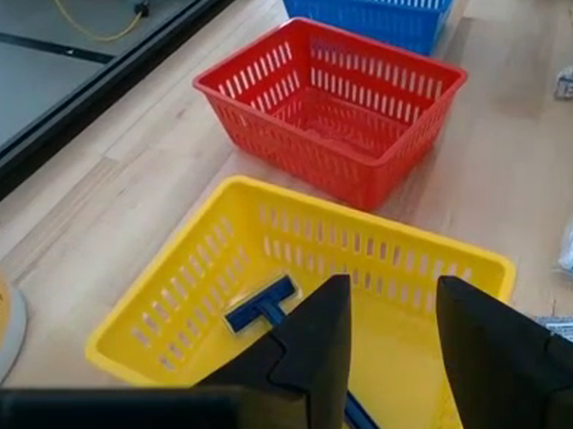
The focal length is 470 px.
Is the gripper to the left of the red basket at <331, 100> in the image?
No
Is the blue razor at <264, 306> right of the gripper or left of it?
left
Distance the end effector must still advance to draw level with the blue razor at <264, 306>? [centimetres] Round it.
12
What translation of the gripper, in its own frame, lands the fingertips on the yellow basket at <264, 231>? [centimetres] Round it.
left: 6, down: 4, forward: 15
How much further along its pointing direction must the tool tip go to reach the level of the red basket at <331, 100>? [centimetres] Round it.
29
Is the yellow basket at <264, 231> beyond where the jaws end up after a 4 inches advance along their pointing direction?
Yes
